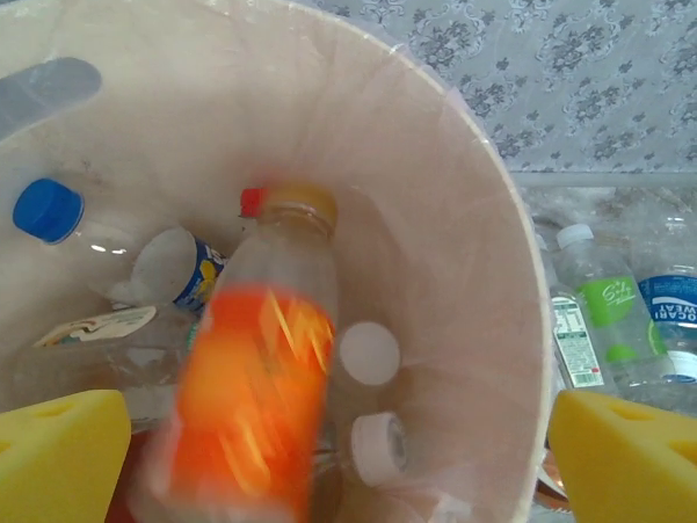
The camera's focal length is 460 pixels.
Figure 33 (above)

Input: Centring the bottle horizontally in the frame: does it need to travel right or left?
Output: Right.
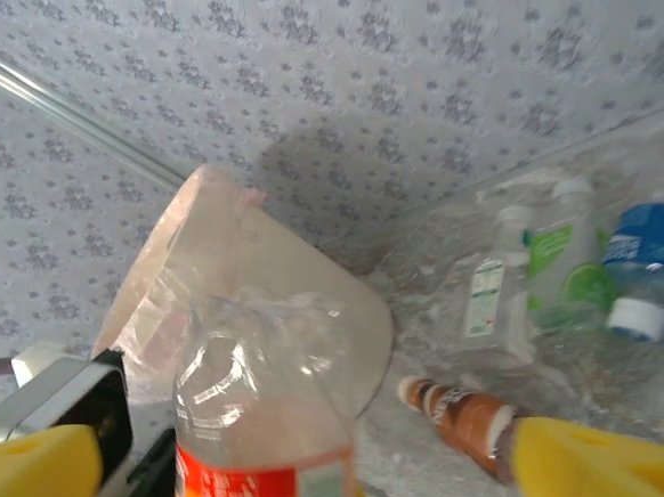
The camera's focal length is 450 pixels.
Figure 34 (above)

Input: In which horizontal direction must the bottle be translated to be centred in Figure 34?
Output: Left.
